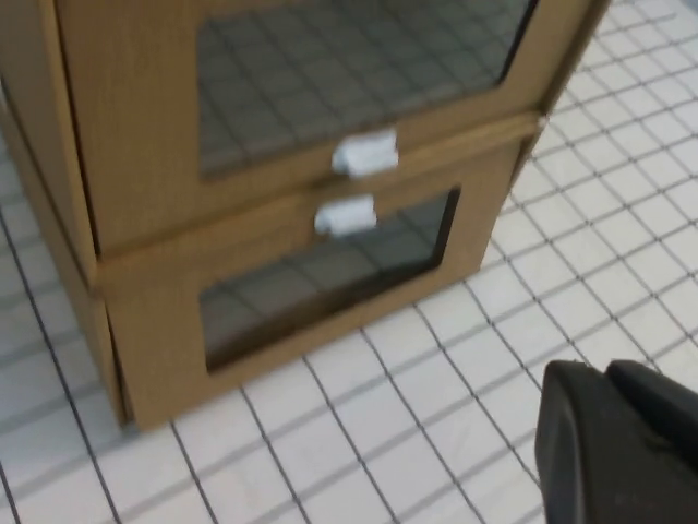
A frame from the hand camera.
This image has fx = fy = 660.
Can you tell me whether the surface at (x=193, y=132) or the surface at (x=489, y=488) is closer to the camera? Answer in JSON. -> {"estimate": "surface at (x=193, y=132)"}
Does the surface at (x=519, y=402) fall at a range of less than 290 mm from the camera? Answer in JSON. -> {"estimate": false}
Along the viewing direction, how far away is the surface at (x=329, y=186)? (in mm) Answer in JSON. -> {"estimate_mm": 324}
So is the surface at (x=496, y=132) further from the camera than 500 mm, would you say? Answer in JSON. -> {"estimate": false}
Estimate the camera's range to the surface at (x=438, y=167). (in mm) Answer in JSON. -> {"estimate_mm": 357}
